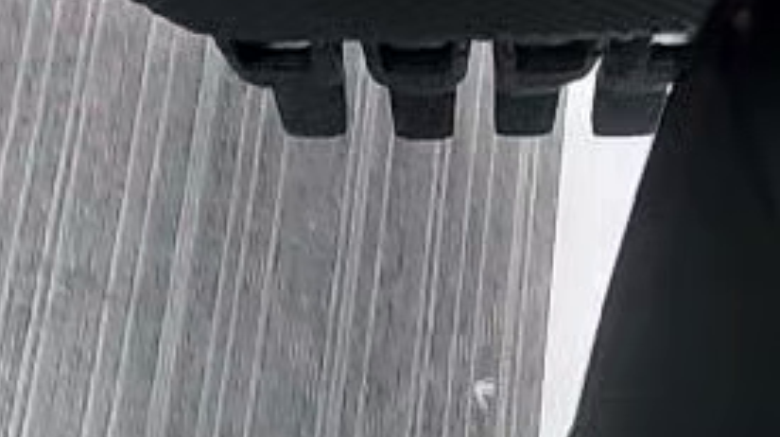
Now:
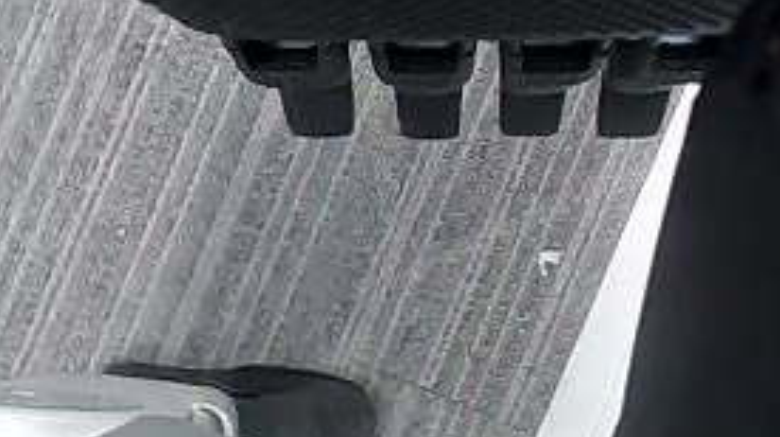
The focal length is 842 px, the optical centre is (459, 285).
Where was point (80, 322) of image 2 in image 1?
out of view
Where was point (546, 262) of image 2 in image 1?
[482, 394]
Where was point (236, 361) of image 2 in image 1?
out of view
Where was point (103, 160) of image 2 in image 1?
[13, 428]
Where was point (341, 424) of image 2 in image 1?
out of view
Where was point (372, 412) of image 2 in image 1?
out of view
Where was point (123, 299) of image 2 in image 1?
out of view
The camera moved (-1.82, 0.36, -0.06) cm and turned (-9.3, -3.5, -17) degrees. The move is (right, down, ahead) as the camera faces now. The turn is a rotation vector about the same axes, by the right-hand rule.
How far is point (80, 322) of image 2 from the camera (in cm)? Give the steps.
Match in image 1: out of view, so can't triangulate
Depth ≈ 57.7 cm
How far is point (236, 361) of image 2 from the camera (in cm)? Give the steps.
Match in image 1: out of view, so can't triangulate
Depth ≈ 59.8 cm
